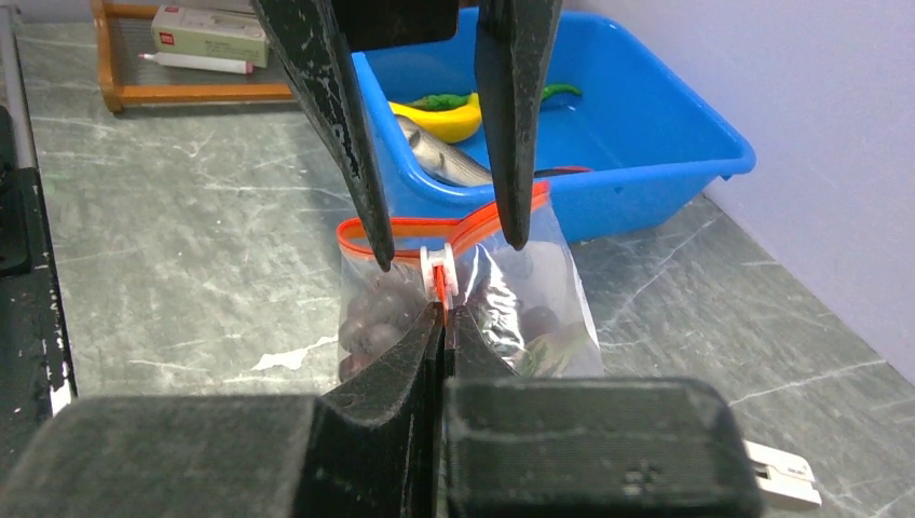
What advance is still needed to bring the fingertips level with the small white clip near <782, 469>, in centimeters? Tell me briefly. The axial distance from the jaws to the small white clip near <782, 469> is 2.7 centimeters.
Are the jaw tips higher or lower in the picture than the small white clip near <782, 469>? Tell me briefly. In the picture, the jaw tips appear higher than the small white clip near <782, 469>.
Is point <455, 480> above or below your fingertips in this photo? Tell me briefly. In the photo, point <455, 480> is below the fingertips.
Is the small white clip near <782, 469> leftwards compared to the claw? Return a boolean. false
